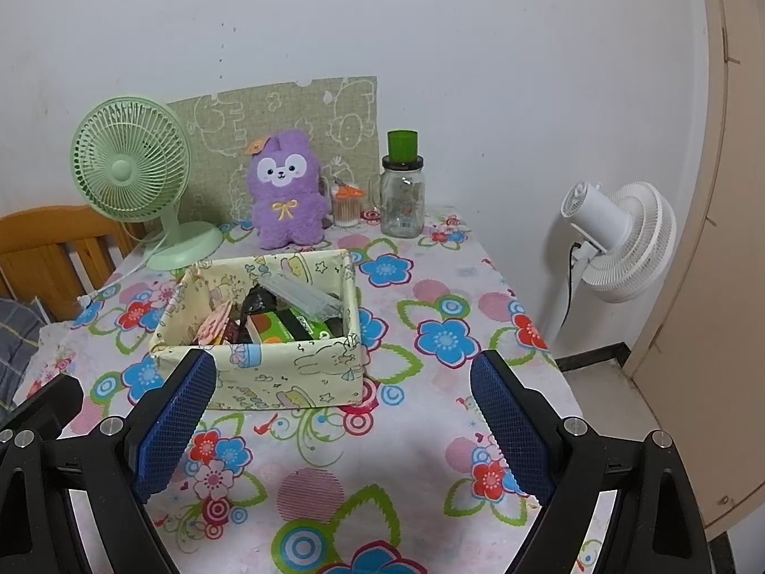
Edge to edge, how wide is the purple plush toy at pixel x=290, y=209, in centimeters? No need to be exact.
It's about 12cm across.
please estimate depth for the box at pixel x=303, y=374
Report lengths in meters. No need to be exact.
The box at pixel x=303, y=374 sits about 0.29m away.
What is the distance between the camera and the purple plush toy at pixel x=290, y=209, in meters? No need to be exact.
Depth: 0.59m.
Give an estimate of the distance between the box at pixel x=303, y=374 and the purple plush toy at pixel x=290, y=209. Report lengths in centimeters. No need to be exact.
It's about 36cm.
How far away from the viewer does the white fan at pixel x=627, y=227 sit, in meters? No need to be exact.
Roughly 0.55m.
